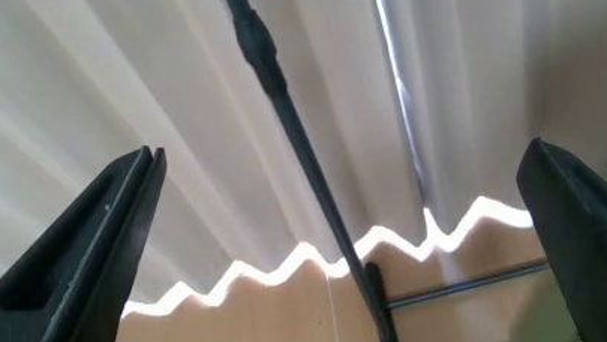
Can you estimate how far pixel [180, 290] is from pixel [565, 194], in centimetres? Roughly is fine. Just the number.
125

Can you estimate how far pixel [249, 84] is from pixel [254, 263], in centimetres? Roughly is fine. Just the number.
58

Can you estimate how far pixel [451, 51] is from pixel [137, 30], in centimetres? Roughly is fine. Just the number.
48

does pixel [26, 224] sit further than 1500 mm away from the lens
No

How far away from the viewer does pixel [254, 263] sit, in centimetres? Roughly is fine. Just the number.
122

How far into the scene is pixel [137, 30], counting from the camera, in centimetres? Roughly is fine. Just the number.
68

